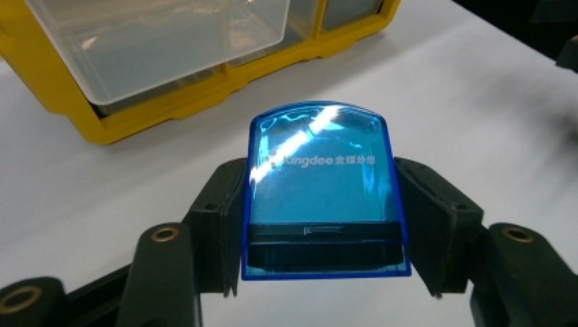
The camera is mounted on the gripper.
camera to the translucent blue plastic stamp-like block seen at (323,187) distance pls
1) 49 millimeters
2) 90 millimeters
2) 90 millimeters
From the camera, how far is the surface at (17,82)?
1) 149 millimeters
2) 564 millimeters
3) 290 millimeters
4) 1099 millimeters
3) 290 millimeters
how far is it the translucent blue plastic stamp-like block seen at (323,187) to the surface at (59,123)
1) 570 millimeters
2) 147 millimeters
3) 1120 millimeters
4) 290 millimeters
4) 290 millimeters
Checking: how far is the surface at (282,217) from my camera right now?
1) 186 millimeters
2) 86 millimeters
2) 86 millimeters
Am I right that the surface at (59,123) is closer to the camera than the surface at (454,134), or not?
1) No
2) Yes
2) Yes
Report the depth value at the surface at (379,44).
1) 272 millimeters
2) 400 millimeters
2) 400 millimeters
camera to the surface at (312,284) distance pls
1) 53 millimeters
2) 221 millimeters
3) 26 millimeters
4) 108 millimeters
2) 221 millimeters
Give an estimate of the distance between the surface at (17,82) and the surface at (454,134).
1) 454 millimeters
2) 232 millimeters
1) 454 millimeters
